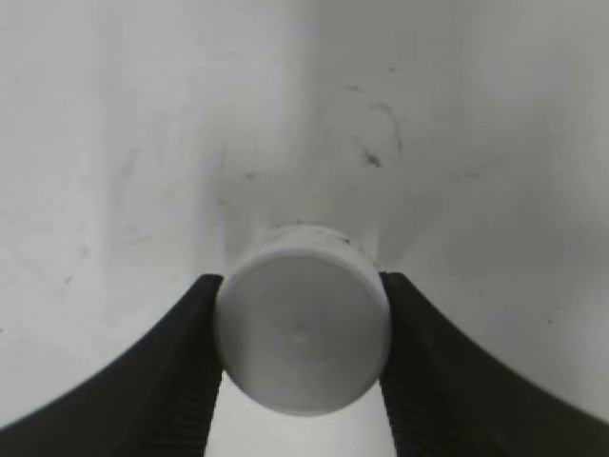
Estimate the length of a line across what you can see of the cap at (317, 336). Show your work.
Real span: about 3.6 cm
Endpoints: (241, 260), (369, 388)
Apparent span = sqrt((369 - 241)^2 + (388 - 260)^2) = 181 px
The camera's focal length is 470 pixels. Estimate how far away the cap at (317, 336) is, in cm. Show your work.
Depth = focal length * real span / apparent span = 470 * 3.6 / 181 = 9.3 cm
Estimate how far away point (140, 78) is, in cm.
12.9
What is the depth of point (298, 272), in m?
0.09
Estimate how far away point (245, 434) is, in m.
0.15
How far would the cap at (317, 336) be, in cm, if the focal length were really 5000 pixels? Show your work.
Depth = focal length * real span / apparent span = 5000 * 3.6 / 181 = 99.4 cm
